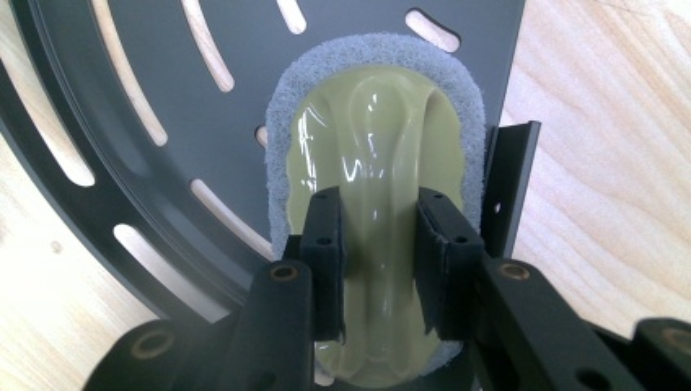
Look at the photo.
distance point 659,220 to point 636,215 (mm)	10
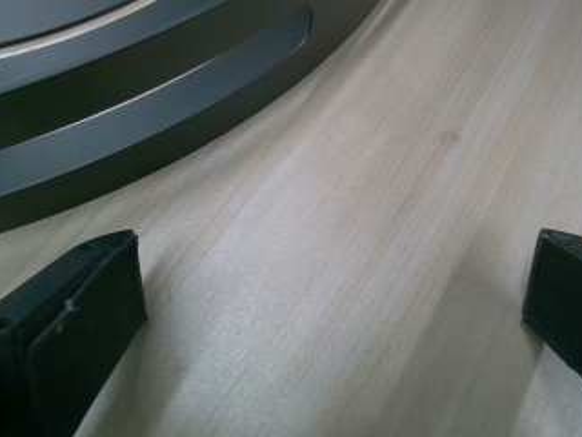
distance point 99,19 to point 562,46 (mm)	167
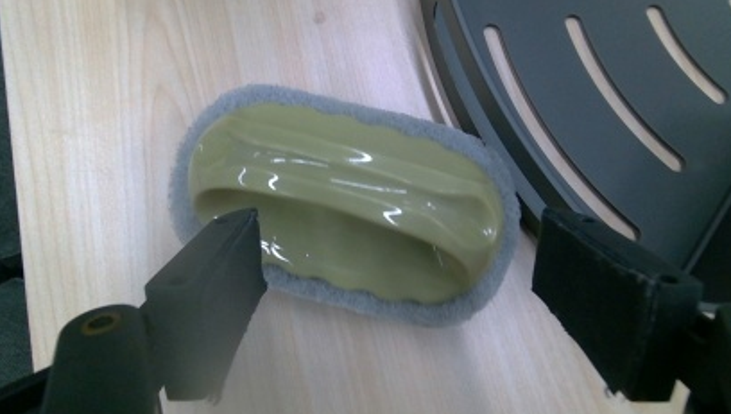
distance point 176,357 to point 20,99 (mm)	185
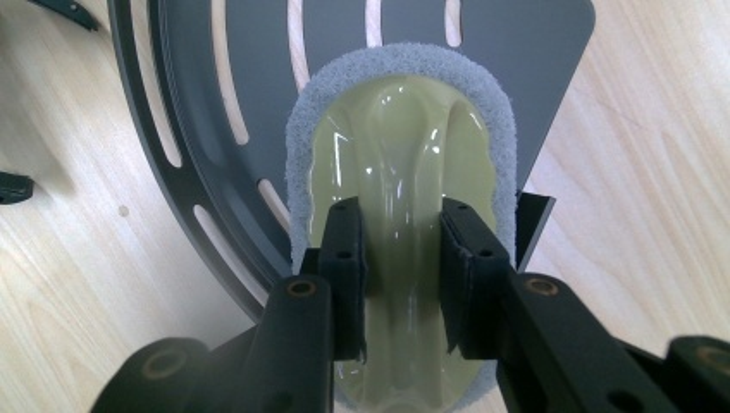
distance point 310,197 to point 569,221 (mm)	152
